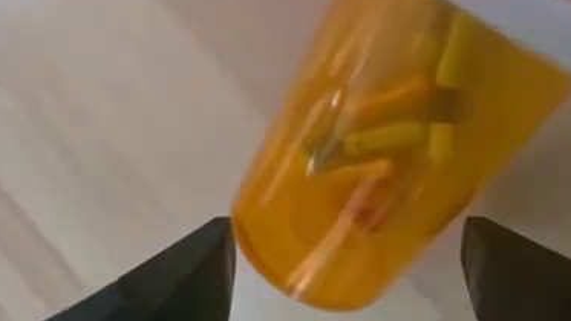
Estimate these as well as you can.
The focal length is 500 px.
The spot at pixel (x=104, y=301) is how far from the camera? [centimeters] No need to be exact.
7cm

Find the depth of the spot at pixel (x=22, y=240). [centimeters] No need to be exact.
19cm

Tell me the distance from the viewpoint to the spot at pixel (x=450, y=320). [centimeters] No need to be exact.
12cm

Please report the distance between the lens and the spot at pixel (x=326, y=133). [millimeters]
94mm

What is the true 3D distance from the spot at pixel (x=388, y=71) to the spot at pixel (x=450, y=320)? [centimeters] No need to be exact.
7cm

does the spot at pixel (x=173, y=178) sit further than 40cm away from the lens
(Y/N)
N

